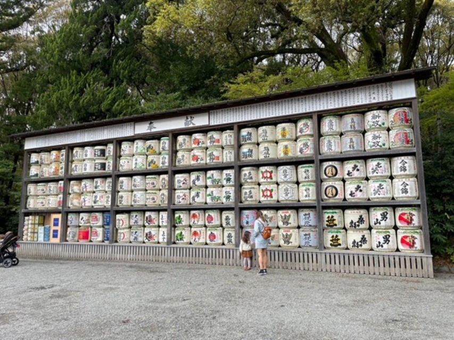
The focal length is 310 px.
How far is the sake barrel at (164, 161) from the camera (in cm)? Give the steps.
Edge pixels: (164, 152), (164, 167)
Actual size ~ 39.9 cm
Apparent size = 167 - 152 = 15 px
Depth = focal length * actual size / apparent size = 310 * 39.9 / 15 = 824.6 cm
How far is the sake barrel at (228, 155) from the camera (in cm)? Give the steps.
Edge pixels: (228, 147), (228, 162)
Actual size ~ 35.1 cm
Apparent size = 162 - 147 = 15 px
Depth = focal length * actual size / apparent size = 310 * 35.1 / 15 = 725.4 cm
